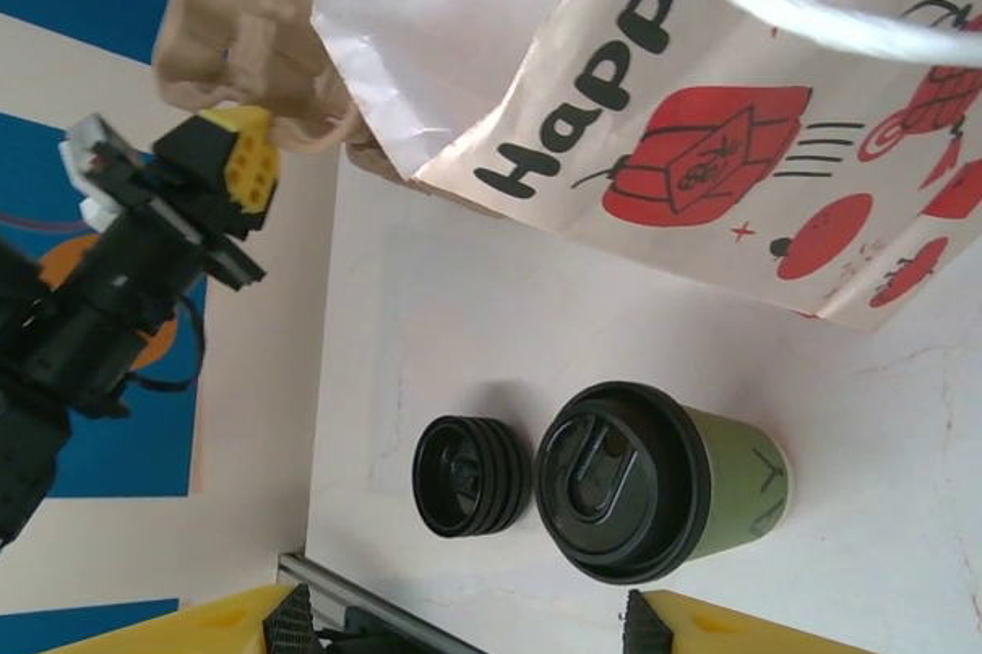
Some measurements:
> how much do we shift the wrist sideways to center the fingers on the coffee cup @ <747, 484>
Use centimetres.
12.4 cm to the right.
> Robot: what's my move to the bag @ <723, 143> in my own frame, on all axes in centimetres?
6.6 cm to the right, 5.5 cm up and 10.6 cm forward.
> which way to nudge the arm for the smooth black plastic lid @ <622, 481>, left or right
Right.
> How much approach distance remains between the fingertips and the coffee cup @ <747, 484> in centimetres?
Approx. 16.2 cm.
> Give the lateral move that would center the gripper on the loose lid @ <471, 476>. Use centimetres.
0.4 cm to the right.
